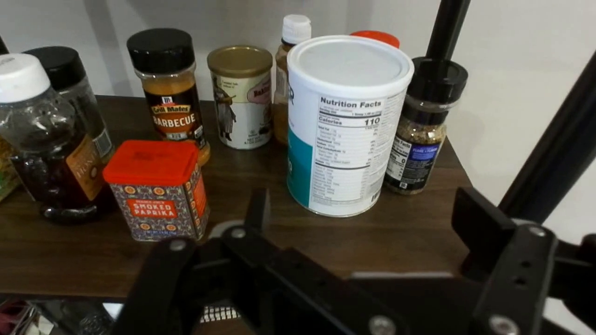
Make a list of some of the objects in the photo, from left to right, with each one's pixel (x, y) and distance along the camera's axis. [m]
white cap bottle: [23, 77]; 0.236 m
barbecue seasoning bottle: [54, 157]; 0.271 m
black lid seasoning jar: [64, 67]; 0.307 m
red lid container: [135, 162]; 0.267 m
red smoked paprika tin: [158, 186]; 0.259 m
barbecue seasoning bottle: [163, 60]; 0.294 m
baking powder can: [240, 75]; 0.347 m
white cap bottle: [296, 29]; 0.336 m
baking powder can: [347, 93]; 0.247 m
red lid container: [389, 38]; 0.346 m
black lid seasoning jar: [436, 86]; 0.284 m

